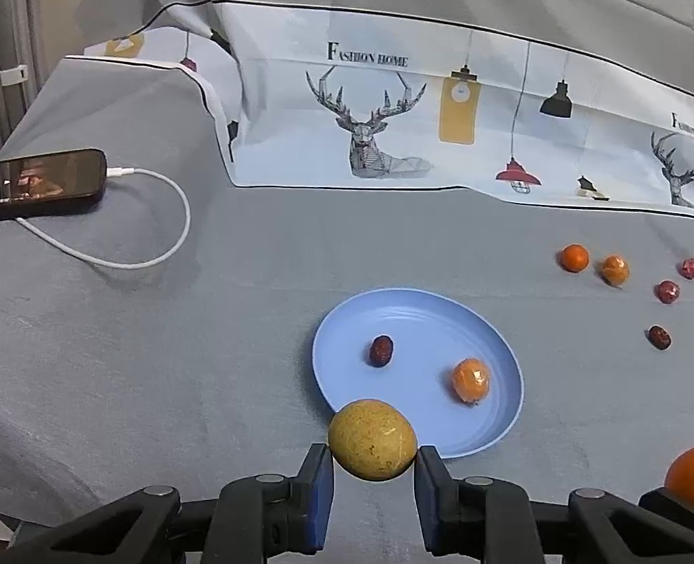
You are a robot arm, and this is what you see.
Operator: what is distance of pixel (349, 219) to the camera
Measure in centimetres. Use a full sentence.
Robot: From the look of it, pixel (349, 219) is 65 centimeters from the camera.
Operator: What's the range from the camera to pixel (132, 143)? Measure in centimetres. Use a full sentence.
Robot: Pixel (132, 143) is at a depth of 43 centimeters.
Operator: What's the depth to pixel (137, 135)? Measure in centimetres. Use a full sentence.
Robot: In camera coordinates, pixel (137, 135) has a depth of 44 centimeters.
Operator: what depth is pixel (432, 126) at
Measure in centimetres. Use a full sentence.
Robot: In camera coordinates, pixel (432, 126) has a depth of 79 centimeters.
Operator: quick q: pixel (575, 142) farther from cam than pixel (171, 306)? Write 1 for yes and 0 for no.
Robot: 1
Operator: Estimate the distance from the camera to pixel (527, 254). Measure in centimetres. Use a full sentence.
Robot: From the look of it, pixel (527, 254) is 65 centimeters from the camera.
